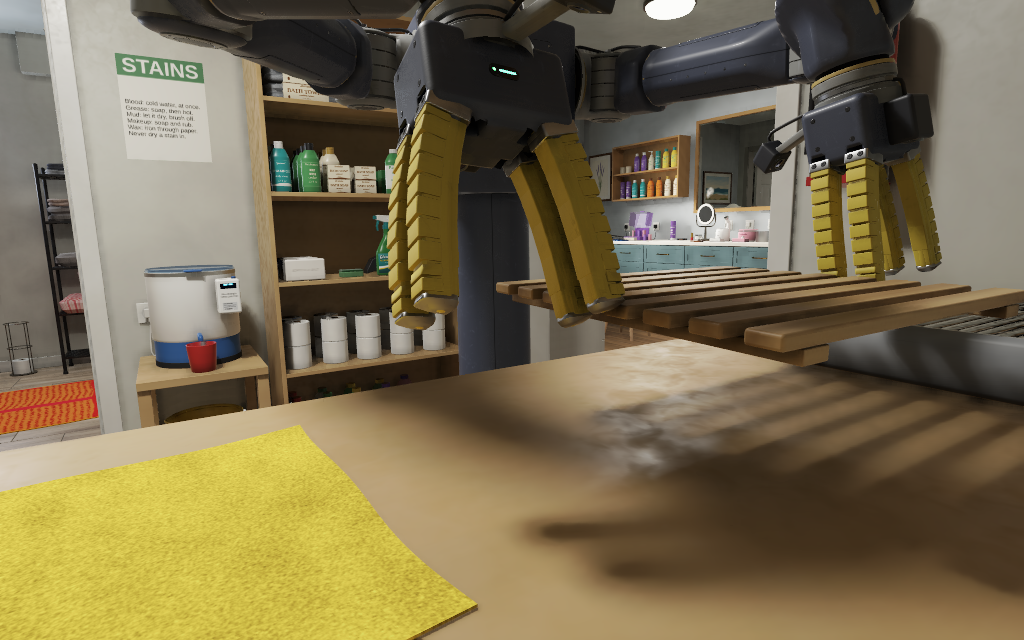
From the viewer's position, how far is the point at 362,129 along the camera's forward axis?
2691 millimetres

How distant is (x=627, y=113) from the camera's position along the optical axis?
1.082 meters

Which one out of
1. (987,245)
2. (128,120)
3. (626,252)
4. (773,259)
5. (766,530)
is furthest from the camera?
(626,252)

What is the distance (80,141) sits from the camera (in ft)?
7.057

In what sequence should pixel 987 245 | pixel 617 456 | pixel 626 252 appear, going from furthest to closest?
1. pixel 626 252
2. pixel 987 245
3. pixel 617 456

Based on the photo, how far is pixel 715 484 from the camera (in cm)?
30.2

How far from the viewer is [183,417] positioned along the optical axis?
237.6 cm

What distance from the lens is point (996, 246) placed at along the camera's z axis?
3.649 feet

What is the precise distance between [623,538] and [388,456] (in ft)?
0.522

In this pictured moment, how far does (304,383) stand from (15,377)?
293.6 cm

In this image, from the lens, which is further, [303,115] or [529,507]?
[303,115]

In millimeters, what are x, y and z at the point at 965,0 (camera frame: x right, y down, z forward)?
(900, -634, 1116)

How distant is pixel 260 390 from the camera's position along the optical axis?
7.013 ft

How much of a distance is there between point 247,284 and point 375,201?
0.703 m

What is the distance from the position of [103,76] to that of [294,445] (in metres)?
2.526

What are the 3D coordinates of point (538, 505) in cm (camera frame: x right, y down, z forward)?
(1.3, 9.3, 28.3)

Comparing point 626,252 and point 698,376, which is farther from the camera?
point 626,252

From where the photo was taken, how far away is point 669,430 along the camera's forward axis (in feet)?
1.258

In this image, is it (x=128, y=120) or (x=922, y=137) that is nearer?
(x=922, y=137)

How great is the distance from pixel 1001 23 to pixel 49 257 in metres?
5.143

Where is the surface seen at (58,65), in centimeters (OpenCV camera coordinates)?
(-168.5, -94.6, 209.0)

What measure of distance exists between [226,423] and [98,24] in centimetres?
251.4

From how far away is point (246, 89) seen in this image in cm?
236.5
